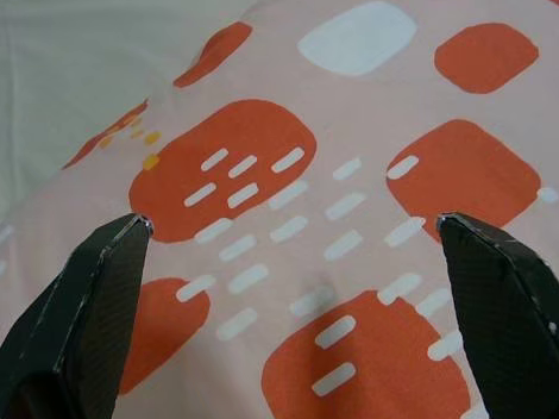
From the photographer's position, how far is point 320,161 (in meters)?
0.211

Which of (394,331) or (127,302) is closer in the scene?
(127,302)

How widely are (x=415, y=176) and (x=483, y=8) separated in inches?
4.13

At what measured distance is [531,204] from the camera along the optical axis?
0.192 m

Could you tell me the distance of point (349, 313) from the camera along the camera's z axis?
0.183 metres

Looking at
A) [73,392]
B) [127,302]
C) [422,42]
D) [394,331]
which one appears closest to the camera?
[73,392]

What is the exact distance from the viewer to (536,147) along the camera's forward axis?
7.95 inches

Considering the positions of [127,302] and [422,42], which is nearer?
[127,302]

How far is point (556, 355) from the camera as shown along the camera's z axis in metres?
0.069

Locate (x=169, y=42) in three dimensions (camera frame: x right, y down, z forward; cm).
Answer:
(-10.9, -16.6, 46.0)

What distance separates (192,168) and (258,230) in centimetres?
4.9

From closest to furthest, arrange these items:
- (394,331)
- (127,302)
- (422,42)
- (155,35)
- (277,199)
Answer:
(127,302) → (394,331) → (277,199) → (422,42) → (155,35)

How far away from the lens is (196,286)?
198 mm

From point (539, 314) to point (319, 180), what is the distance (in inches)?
5.46

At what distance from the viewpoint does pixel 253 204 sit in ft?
0.686

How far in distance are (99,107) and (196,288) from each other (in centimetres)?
30.6

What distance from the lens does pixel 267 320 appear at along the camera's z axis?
187 mm

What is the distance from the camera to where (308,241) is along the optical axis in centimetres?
19.7

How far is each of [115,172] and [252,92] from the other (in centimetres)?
8.1

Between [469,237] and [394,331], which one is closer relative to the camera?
[469,237]

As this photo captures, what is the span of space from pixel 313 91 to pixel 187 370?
137 millimetres

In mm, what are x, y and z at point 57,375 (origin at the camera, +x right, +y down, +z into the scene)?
(-30, 22, 64)

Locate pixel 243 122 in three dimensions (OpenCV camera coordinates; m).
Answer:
(-0.017, -0.043, 0.230)
